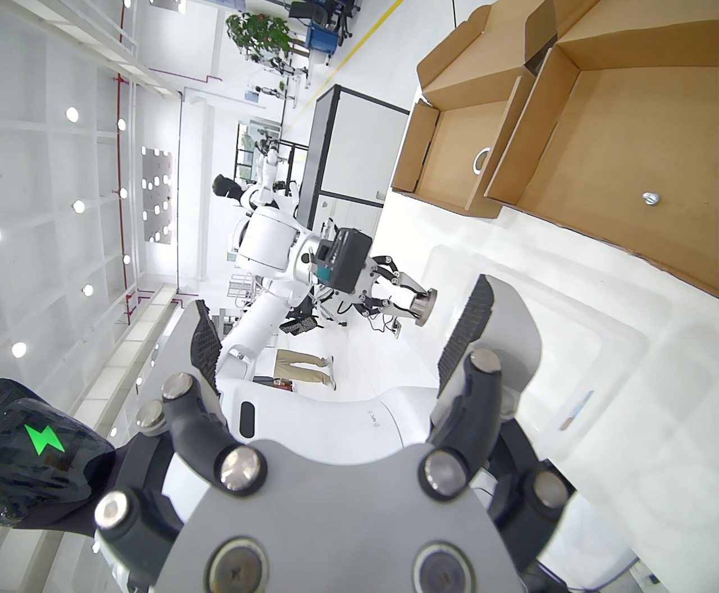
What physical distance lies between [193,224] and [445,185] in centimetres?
588.8

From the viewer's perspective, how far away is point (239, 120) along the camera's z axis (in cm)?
491.4

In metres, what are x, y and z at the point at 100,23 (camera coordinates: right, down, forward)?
(-3.332, -3.643, 3.240)

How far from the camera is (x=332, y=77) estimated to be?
4073 mm

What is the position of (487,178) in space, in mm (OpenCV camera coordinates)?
(231, -179, 427)

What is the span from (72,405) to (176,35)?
6.311m

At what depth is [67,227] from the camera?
12.154 ft

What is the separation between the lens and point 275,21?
12.798 ft

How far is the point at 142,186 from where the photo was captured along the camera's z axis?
4.978 meters

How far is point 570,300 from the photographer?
13.53 inches

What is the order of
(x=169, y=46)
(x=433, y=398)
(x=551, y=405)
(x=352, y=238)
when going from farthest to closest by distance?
(x=169, y=46), (x=433, y=398), (x=551, y=405), (x=352, y=238)

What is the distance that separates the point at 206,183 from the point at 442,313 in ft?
19.113

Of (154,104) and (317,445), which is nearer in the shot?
(317,445)

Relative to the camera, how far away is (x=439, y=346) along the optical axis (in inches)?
22.97

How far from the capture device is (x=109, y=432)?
4198 mm

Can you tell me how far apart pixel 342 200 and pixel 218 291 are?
212.56 inches

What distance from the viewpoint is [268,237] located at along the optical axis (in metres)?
0.390

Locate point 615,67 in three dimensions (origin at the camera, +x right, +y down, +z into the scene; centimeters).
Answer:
(34.5, -28.2, 29.3)

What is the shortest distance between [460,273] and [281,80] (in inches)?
225.60

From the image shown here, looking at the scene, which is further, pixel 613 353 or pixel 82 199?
pixel 82 199

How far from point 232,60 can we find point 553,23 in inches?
235.89

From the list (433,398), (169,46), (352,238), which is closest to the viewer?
(352,238)

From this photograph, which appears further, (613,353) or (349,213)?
(349,213)
